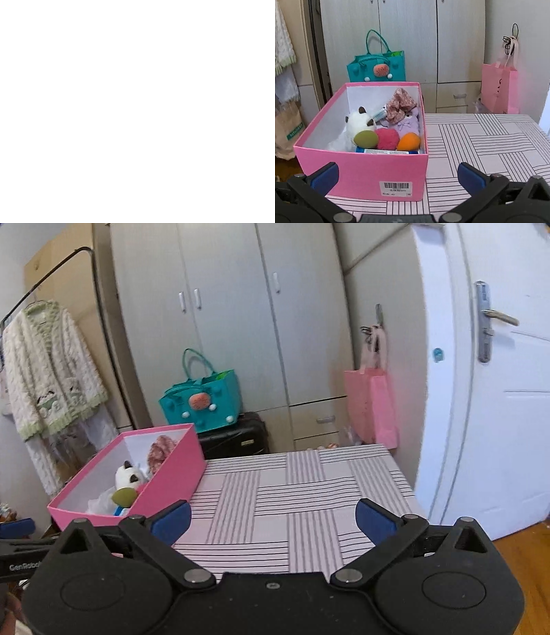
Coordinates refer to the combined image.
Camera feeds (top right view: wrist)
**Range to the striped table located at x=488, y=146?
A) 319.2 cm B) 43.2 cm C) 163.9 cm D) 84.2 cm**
B

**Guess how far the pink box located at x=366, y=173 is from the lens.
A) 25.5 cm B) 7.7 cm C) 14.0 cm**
A

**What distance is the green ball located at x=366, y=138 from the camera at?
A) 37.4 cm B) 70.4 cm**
A

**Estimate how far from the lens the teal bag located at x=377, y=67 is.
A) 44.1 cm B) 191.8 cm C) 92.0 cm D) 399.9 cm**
C

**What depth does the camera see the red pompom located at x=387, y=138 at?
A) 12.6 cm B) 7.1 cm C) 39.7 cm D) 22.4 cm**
C

